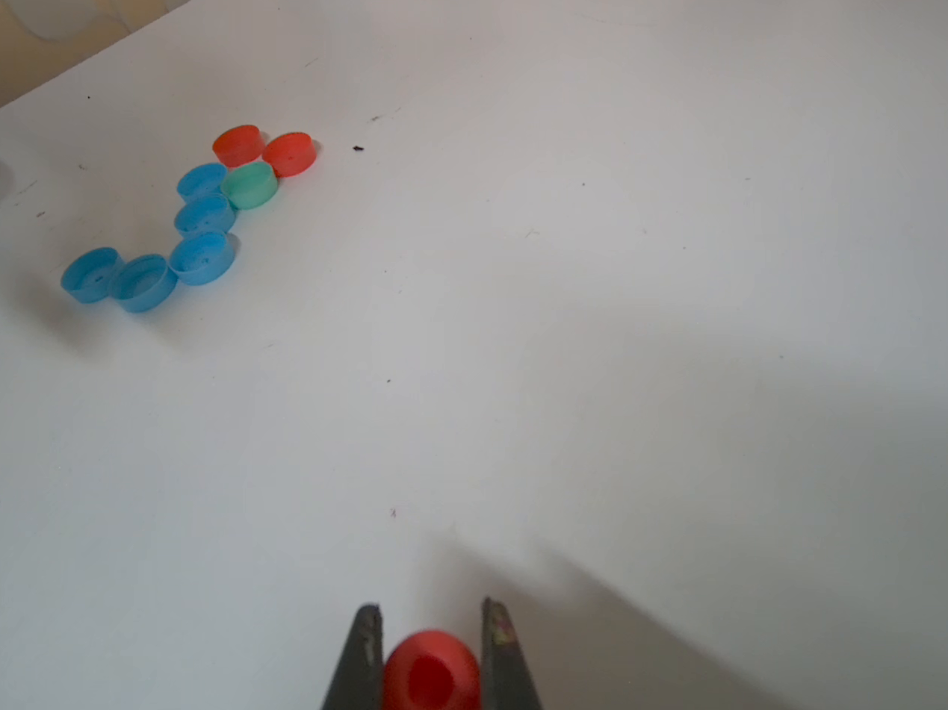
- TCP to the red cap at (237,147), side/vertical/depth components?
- 4.3 inches left, 2.4 inches up, 9.1 inches forward.
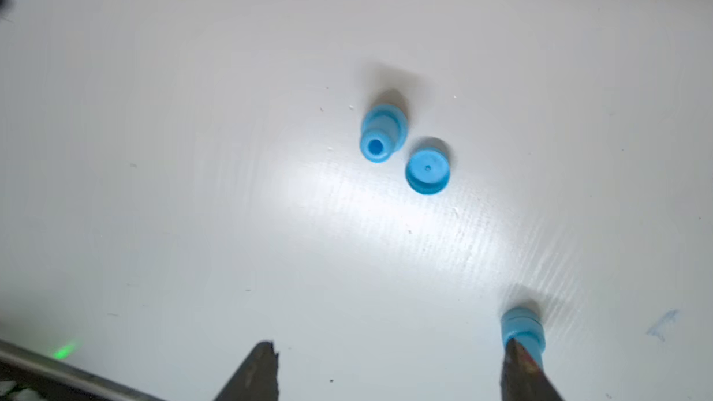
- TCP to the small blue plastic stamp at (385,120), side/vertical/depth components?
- 0.1 inches left, 0.2 inches up, 5.3 inches forward.
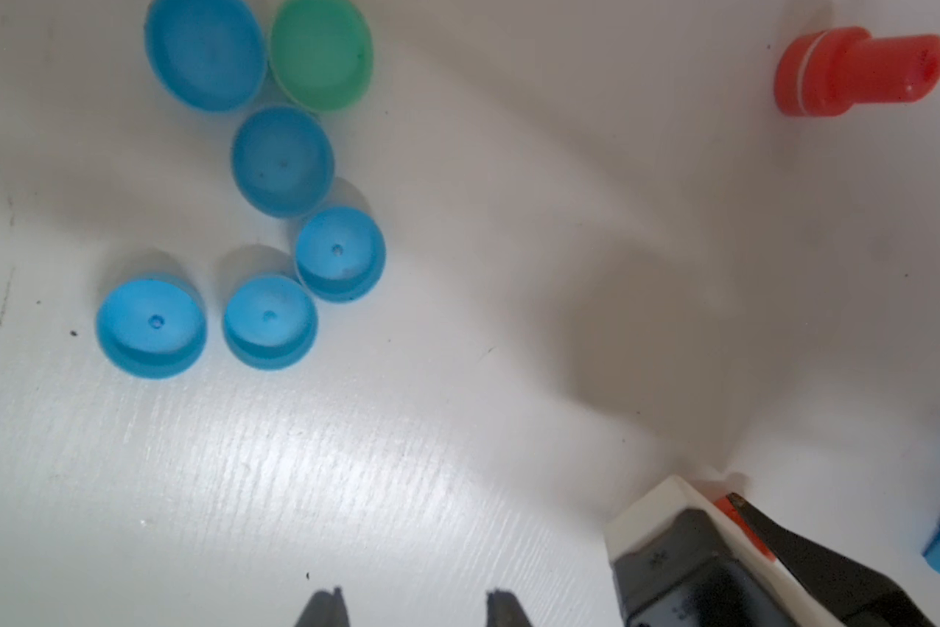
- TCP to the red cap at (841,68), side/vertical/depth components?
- 5.5 inches right, 3.5 inches up, 4.7 inches forward.
